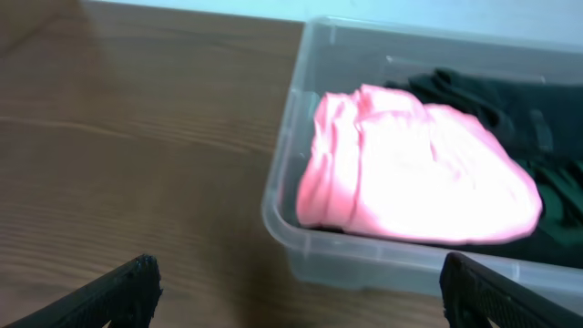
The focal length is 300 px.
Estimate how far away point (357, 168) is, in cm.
22.3
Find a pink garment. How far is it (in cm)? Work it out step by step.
Pixel: (419, 178)
Edge pixels: (310, 151), (535, 185)
Span in the image = √((535 − 310)² + (185 − 151)²) = 228 px
Actual span ≈ 18.0 cm
Distance from the camera = focal length × actual span ÷ span in the image = 300 × 18.0 ÷ 228 = 23.7 cm
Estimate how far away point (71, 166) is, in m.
0.358
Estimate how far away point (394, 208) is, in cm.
21.3
